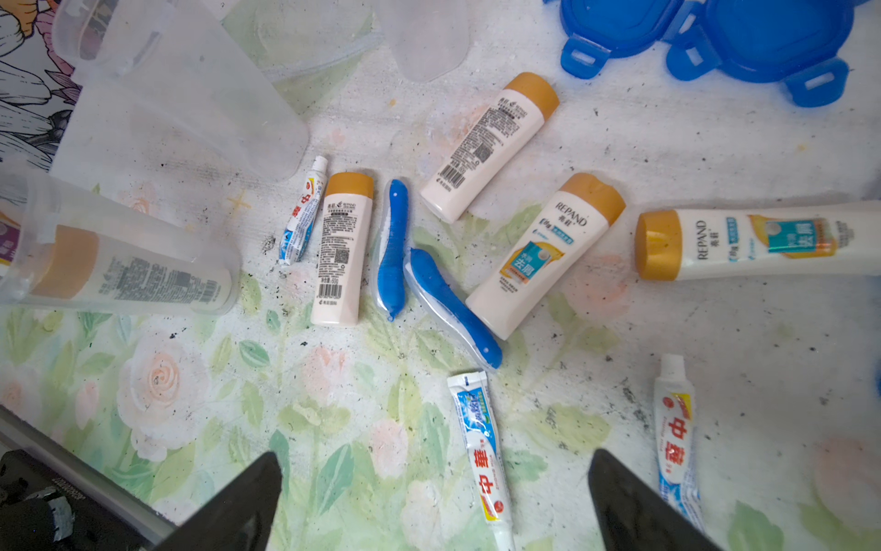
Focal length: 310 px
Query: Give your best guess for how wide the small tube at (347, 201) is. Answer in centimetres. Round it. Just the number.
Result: 3
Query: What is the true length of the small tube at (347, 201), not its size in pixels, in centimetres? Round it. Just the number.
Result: 12
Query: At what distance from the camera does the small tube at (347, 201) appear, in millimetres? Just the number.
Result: 250
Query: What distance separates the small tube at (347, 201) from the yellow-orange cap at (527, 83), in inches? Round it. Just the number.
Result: 6
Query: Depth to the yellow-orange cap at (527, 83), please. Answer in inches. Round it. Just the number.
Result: 9
